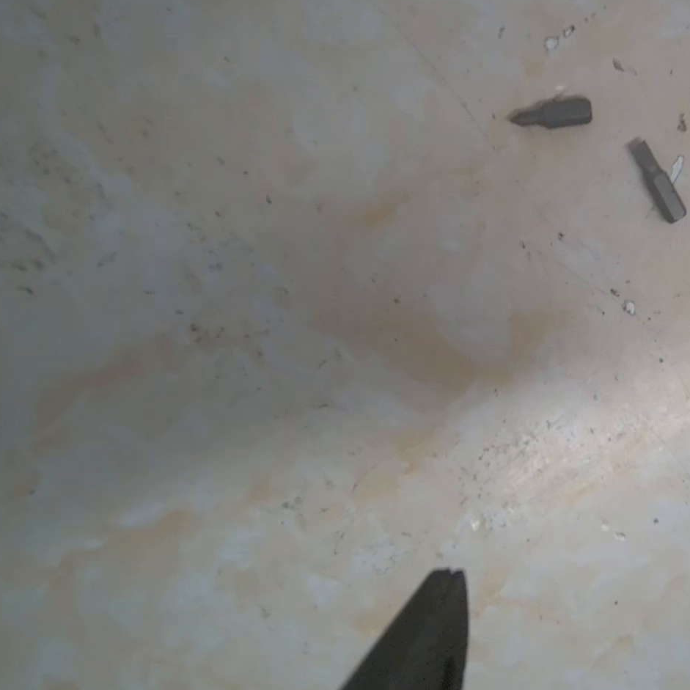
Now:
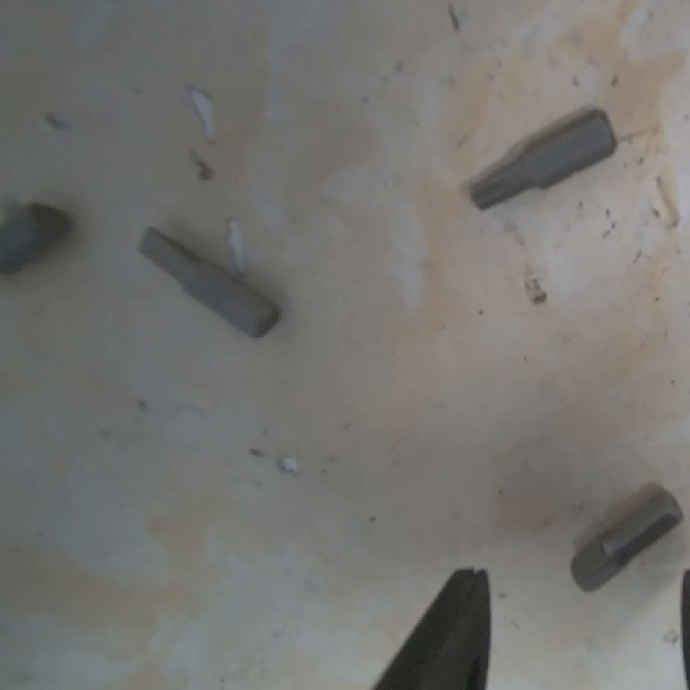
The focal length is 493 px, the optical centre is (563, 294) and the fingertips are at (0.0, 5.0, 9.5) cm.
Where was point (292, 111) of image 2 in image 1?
out of view
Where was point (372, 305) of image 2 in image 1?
out of view
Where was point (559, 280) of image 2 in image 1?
out of view
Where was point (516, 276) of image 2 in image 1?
out of view
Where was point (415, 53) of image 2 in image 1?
out of view
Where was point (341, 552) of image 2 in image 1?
[628, 376]
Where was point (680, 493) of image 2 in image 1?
out of view
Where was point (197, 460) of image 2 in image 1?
[573, 283]
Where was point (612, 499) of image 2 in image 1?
out of view
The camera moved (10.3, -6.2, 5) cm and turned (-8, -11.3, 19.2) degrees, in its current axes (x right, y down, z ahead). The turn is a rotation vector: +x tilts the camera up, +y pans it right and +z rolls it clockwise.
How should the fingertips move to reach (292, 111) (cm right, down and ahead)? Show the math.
In image 1: out of view, so can't triangulate
Estimated depth ≈ 8.0 cm
Right of the camera ≈ -4.4 cm
Down from the camera ≈ -2.8 cm
Offset = (right, down, depth) - fingertips = (-4.4, -2.8, 8.0) - (0.0, 5.0, 9.5) = (-4.4, -7.8, -1.5) cm
Would the fingertips close on that exact spot? no
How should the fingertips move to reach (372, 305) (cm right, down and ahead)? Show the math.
In image 1: out of view, so can't triangulate
Estimated depth ≈ 8.8 cm
Right of the camera = (x - centre x) * depth / focal length = (372 - 563) * 8.8 / 493 = -3.4 cm
Down from the camera = (y - centre y) * depth / focal length = (305 - 294) * 8.8 / 493 = 0.2 cm
Offset = (right, down, depth) - fingertips = (-3.4, 0.2, 8.8) - (0.0, 5.0, 9.5) = (-3.4, -4.8, -0.7) cm
Would the fingertips close on that exact spot? no
